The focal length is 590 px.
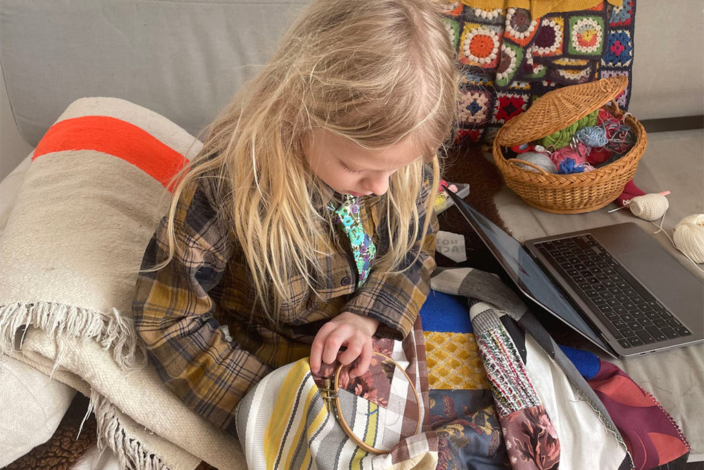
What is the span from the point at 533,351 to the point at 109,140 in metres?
0.82

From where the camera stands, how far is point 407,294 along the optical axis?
0.95 m

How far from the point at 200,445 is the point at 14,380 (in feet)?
0.86

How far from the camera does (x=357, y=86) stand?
0.65 metres

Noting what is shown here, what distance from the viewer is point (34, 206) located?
93 centimetres

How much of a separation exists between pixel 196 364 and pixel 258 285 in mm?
138

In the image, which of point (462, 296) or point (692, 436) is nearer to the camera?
point (692, 436)

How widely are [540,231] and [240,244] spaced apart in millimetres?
694

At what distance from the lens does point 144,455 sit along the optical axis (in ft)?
2.74

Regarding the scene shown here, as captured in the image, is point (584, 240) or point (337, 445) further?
point (584, 240)

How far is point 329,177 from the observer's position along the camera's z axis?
29.5 inches

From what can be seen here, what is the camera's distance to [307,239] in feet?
2.72

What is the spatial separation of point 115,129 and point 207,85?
0.99ft

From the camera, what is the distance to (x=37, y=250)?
85cm

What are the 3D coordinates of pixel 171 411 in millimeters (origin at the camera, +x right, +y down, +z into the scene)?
(-252, 245, 822)

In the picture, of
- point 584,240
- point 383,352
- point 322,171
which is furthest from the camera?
point 584,240

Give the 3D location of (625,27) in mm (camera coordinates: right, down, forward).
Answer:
(649, -490, 1396)

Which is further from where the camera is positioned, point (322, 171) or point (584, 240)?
point (584, 240)

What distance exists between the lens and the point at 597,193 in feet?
4.05

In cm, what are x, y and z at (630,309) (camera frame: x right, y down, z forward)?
(49, 13, 103)

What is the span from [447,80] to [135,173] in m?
0.61

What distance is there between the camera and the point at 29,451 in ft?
2.79

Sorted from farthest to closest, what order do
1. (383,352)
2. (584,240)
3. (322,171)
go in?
(584,240) > (383,352) > (322,171)
